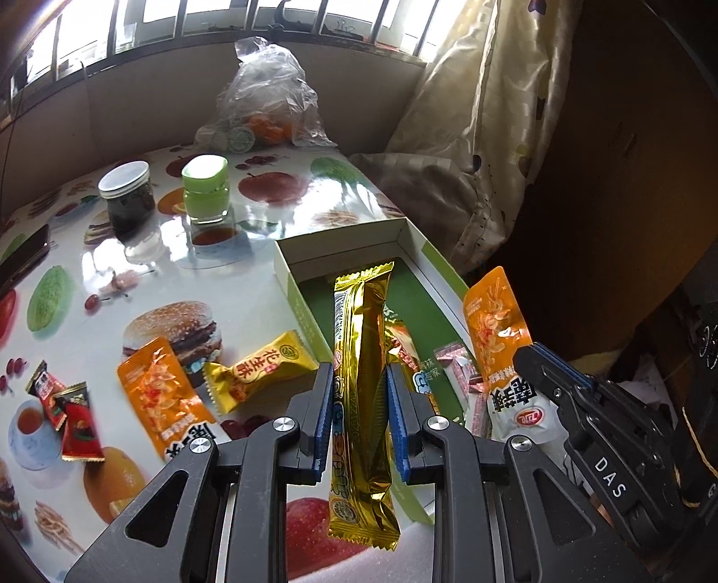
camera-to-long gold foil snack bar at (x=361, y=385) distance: 107 millimetres
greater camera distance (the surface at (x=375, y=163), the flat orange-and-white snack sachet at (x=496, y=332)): the surface at (x=375, y=163)
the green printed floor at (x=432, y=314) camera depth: 260 millimetres
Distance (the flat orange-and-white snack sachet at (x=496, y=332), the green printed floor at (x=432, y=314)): 100 millimetres
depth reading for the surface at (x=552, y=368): 119 millimetres
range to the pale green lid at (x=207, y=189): 236 millimetres
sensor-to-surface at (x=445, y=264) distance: 258 millimetres
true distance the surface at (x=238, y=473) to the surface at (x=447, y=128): 747 millimetres
